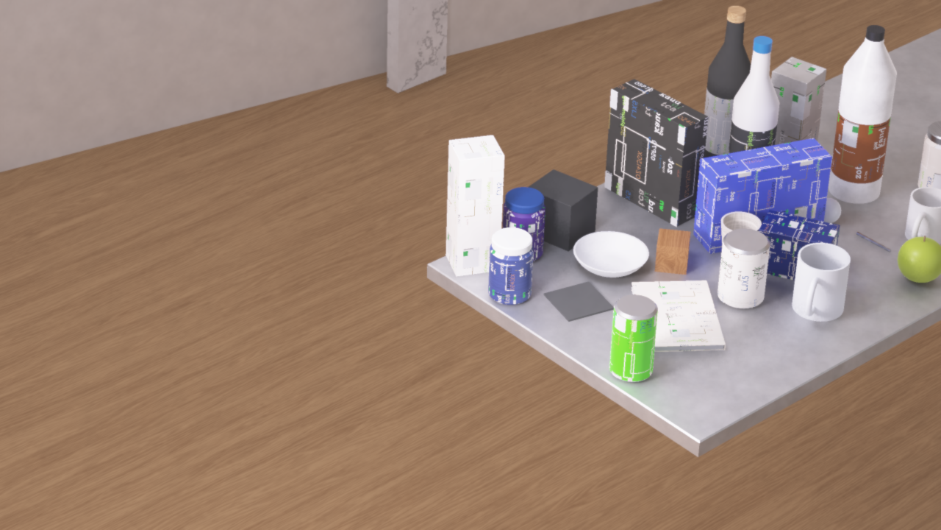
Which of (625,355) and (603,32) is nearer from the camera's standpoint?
(625,355)

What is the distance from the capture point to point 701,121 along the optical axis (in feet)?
13.152

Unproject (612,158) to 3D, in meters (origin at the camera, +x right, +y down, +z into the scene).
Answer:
(0.240, -0.180, 4.146)

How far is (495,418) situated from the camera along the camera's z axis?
16.805 feet

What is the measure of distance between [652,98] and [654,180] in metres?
0.138

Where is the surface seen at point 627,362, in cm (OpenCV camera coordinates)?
(23.7, 14.7, 369.5)

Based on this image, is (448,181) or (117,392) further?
(117,392)

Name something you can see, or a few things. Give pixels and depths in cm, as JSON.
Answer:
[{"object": "book", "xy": [683, 316], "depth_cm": 385.2}, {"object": "tile", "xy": [578, 301], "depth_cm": 389.1}]

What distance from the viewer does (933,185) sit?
417.3 cm

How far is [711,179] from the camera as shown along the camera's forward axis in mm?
3965

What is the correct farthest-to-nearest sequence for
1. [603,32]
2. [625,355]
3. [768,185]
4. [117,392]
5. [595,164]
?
[603,32], [595,164], [117,392], [768,185], [625,355]

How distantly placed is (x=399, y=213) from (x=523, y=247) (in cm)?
197.1

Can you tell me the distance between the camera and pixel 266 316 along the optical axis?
17.753ft

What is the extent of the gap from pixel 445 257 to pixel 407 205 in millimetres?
1825

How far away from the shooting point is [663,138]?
4.032 m

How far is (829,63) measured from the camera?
645.6 centimetres

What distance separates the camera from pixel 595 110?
6.213 m

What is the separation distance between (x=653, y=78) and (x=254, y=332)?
4.981ft
